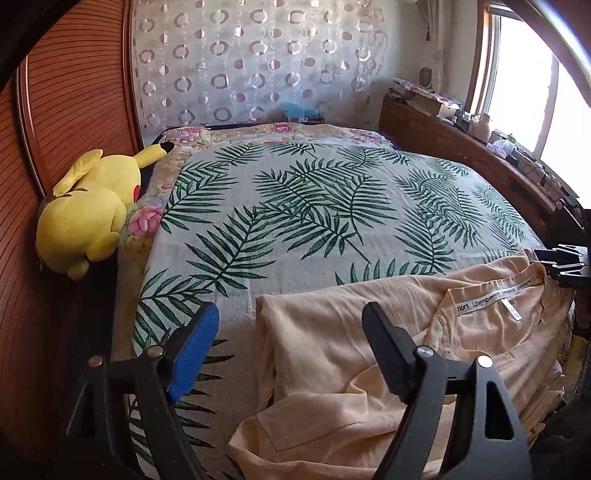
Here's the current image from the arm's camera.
The depth of the surface at 139,106 is 1361 millimeters.
The depth of the surface at 154,257 is 173 millimeters.
The depth of the surface at 264,346 is 124 millimeters.
The depth of the surface at 422,77 is 1538 millimeters.
The depth of the surface at 320,146 is 358 millimeters.
